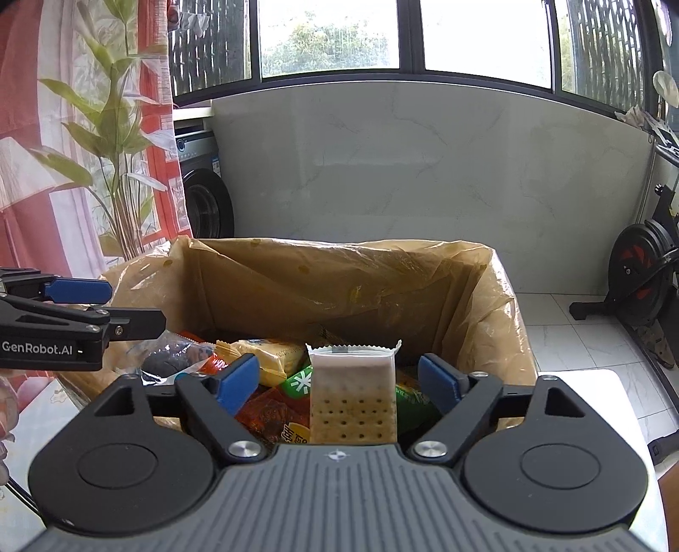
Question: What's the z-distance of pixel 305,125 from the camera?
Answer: 1.26 m

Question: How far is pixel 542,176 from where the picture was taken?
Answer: 1.19 m

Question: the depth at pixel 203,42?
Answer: 1.24 m

